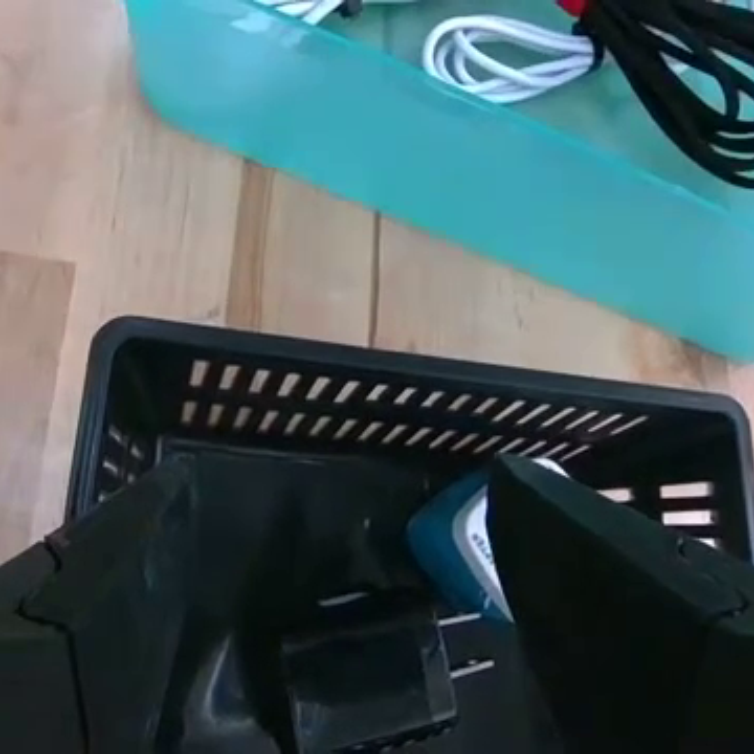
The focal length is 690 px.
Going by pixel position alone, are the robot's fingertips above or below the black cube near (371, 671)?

above

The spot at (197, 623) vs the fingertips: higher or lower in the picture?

lower

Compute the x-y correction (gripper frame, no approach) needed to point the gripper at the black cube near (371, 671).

right: 7 mm; down: 59 mm

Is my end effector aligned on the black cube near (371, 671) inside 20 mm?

no

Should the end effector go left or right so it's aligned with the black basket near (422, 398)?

right

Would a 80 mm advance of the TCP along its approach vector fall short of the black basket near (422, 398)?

no

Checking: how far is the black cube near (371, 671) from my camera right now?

approximately 150 mm

